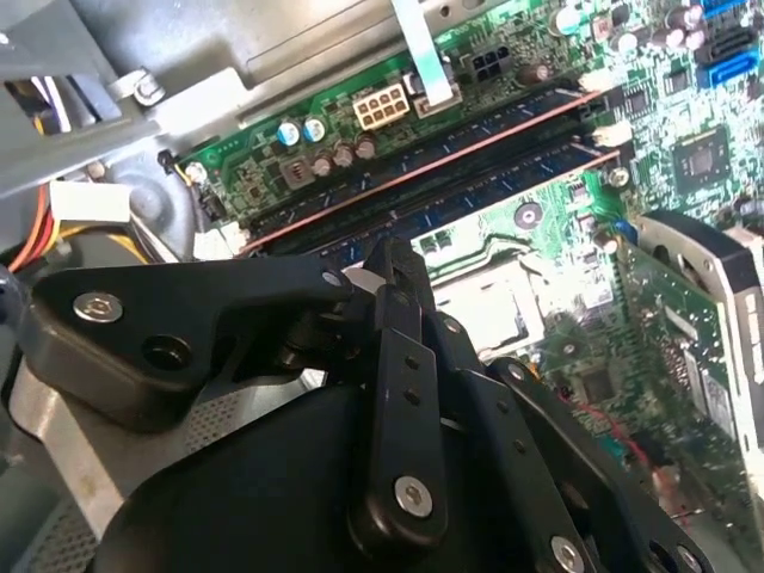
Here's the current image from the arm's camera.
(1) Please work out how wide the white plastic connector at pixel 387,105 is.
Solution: 0.011 m.
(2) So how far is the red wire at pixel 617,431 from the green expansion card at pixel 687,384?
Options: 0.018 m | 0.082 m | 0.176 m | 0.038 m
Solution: 0.082 m
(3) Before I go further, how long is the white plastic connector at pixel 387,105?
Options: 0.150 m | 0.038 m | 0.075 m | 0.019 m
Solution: 0.019 m
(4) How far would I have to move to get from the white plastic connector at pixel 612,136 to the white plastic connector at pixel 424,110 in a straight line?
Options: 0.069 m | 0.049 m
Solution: 0.069 m
